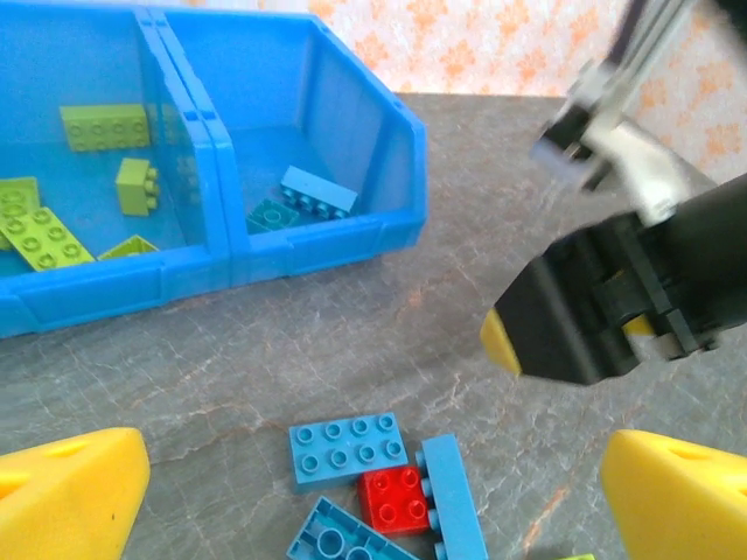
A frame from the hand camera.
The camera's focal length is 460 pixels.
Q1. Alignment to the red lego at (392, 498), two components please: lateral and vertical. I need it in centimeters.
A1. right by 1cm; down by 14cm

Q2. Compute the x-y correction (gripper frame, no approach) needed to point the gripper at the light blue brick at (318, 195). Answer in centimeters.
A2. left by 5cm; down by 3cm

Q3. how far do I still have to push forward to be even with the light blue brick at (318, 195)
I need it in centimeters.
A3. ~30cm

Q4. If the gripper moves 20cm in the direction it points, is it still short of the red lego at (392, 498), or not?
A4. no

